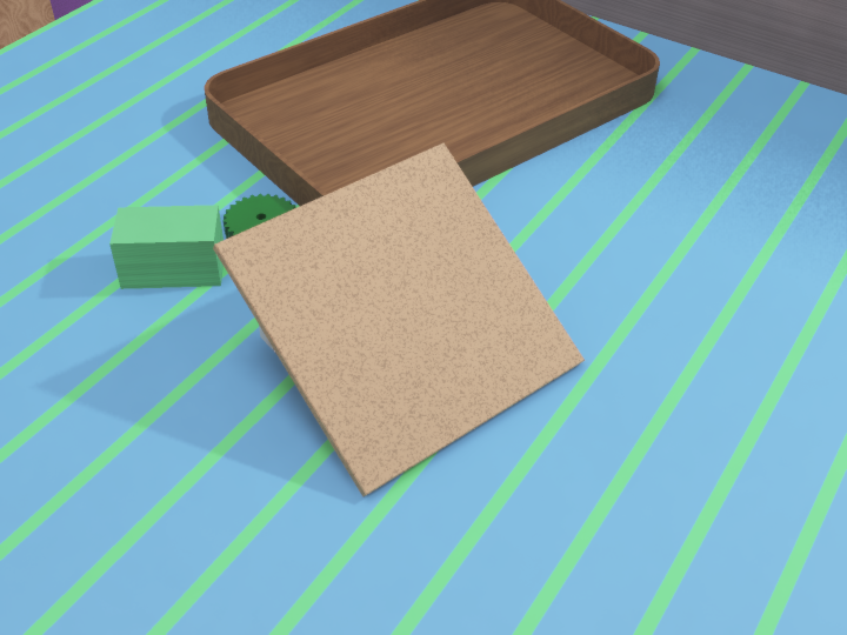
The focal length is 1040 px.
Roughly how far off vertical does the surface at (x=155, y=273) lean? 0 degrees
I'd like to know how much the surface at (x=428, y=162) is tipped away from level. 30 degrees
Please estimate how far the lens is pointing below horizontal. 44 degrees
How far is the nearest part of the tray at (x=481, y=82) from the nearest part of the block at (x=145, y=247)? 5.1cm
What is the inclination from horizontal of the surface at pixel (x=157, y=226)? 0 degrees
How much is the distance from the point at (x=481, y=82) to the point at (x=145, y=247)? 25.7cm
